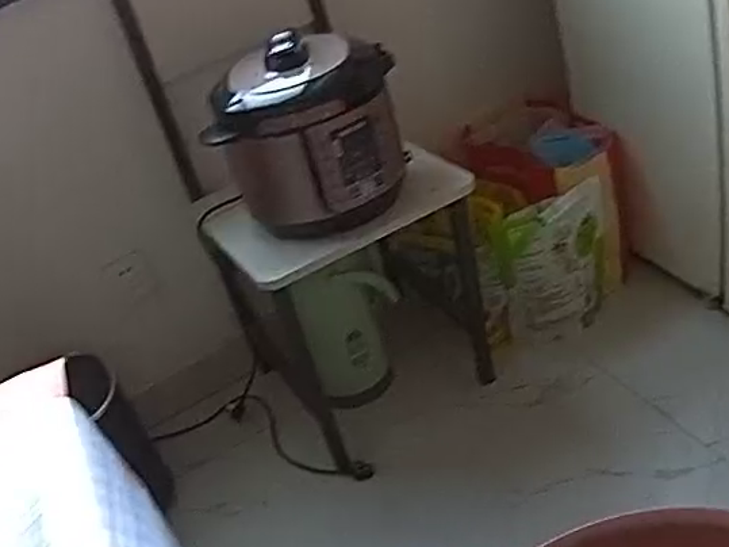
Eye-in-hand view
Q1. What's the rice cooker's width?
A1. Roughly 28.2 cm

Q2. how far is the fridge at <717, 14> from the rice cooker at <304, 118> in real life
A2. Roughly 67.8 cm

